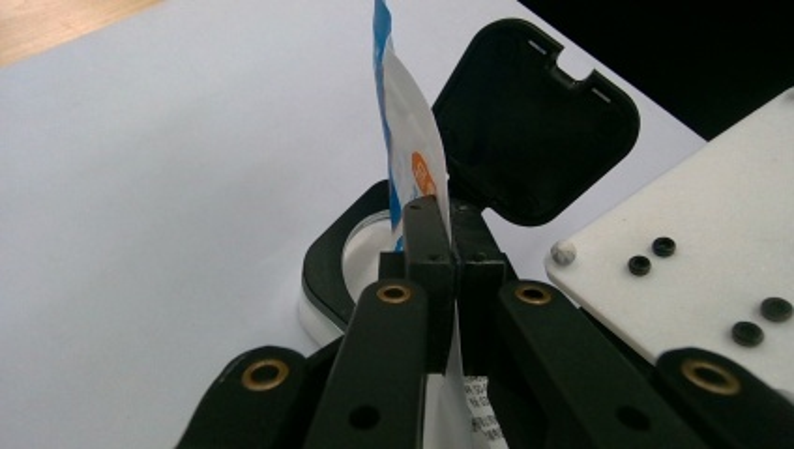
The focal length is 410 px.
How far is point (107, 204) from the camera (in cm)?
23.7
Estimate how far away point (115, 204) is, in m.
0.238
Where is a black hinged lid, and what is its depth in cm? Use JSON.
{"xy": [538, 128], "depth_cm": 16.1}
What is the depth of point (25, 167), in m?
0.235
